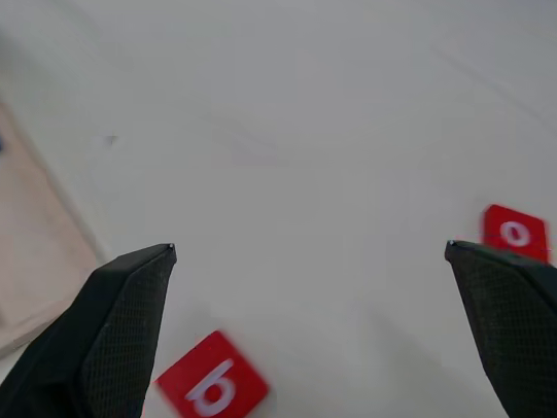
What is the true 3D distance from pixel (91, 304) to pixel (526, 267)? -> 7.9 cm.
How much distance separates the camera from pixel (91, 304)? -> 6.7 cm.
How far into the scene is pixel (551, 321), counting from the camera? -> 6.6 cm.
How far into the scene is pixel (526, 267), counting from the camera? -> 7.7 cm.
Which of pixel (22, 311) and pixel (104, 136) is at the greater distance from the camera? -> Pixel (104, 136).
